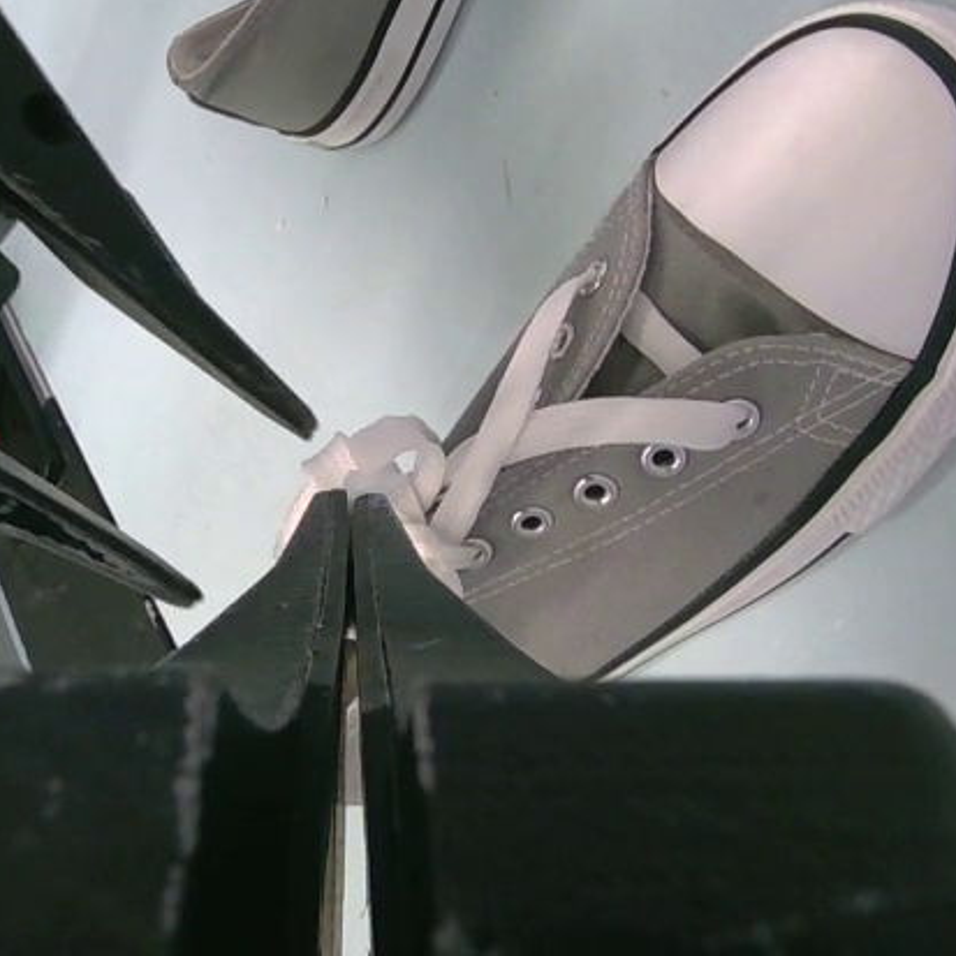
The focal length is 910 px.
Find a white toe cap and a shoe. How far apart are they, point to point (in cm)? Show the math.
White toe cap: at (820, 170), depth ≈ 17.5 cm
Shoe: at (762, 348), depth ≈ 18.0 cm
Difference across the image ≈ 3.6 cm
Depth difference = 18.0 - 17.5 = 0.5 cm
Straight-line distance = √(difference across the image² + depth difference²) = √(3.6² + 0.5²) = 3.6 cm
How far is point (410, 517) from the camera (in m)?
0.203
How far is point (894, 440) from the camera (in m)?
0.182
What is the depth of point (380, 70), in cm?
29.4
